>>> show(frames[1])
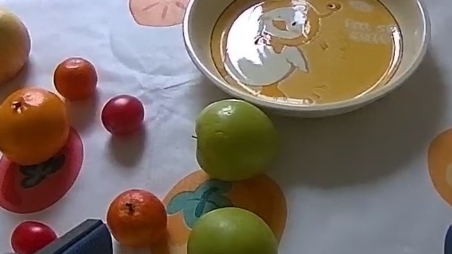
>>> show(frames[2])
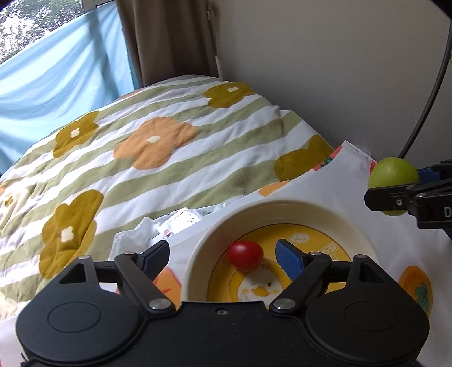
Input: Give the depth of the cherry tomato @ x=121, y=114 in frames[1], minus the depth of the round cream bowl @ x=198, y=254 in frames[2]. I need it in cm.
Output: 18.7 centimetres
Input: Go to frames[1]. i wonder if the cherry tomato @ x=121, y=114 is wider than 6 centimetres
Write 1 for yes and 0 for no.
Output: 0
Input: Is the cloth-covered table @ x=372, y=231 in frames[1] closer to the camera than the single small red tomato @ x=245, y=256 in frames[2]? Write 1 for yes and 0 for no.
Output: 0
